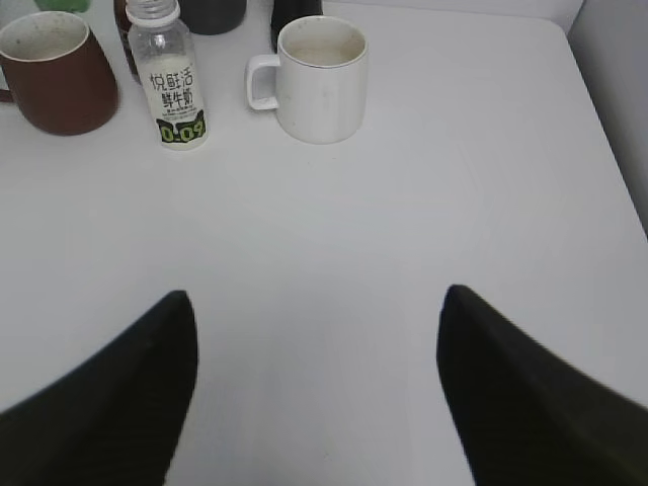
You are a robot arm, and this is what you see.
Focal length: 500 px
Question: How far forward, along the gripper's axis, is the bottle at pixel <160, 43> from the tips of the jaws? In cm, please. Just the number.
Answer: 31.4

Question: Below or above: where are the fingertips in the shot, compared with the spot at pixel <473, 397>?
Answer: above

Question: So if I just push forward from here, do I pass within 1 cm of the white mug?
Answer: no

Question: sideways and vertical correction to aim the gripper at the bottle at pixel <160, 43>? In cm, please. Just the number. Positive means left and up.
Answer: (+11.8, +4.1)

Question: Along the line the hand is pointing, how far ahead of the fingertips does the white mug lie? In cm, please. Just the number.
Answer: 36.0

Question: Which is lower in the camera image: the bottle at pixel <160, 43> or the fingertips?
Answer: the fingertips

